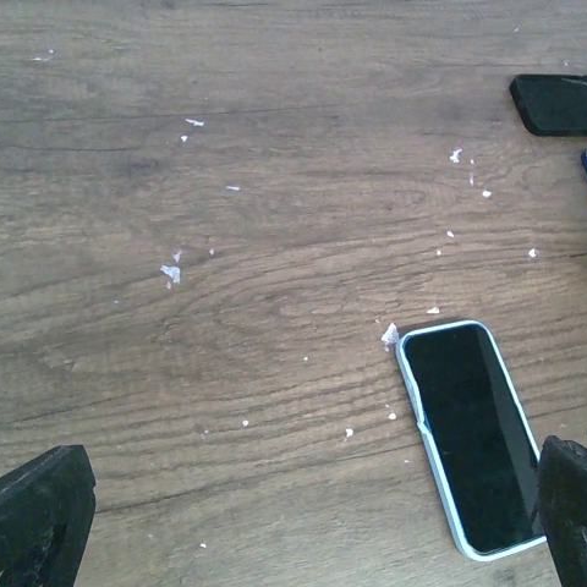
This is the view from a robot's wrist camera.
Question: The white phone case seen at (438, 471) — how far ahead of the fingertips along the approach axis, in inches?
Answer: 6.4 in

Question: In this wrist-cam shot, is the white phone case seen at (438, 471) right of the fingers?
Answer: Yes

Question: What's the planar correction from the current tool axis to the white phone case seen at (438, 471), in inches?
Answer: Right by 3.2 in, down by 6.3 in

